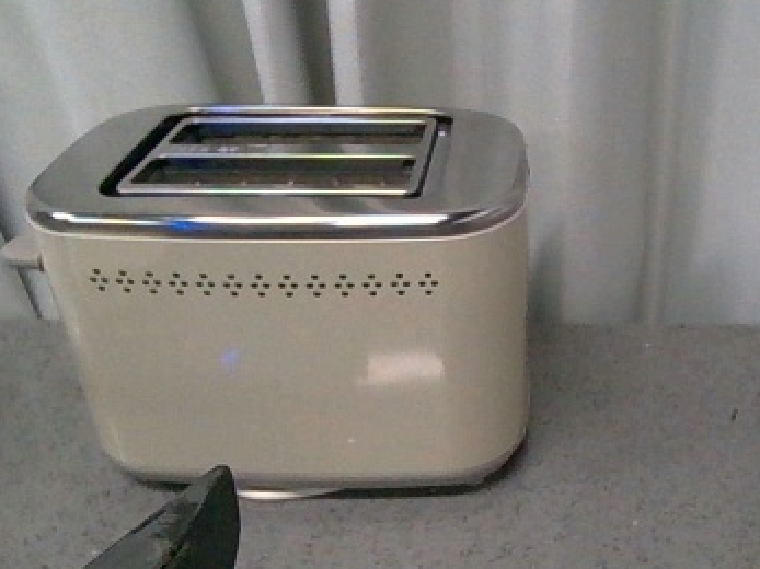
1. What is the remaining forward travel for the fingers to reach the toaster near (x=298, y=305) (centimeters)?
Roughly 28.3cm ahead of the tips.
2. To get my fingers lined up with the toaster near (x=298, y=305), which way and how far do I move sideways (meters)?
Something like 0.108m to the left.
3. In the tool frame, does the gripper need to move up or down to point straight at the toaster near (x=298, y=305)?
It's down.
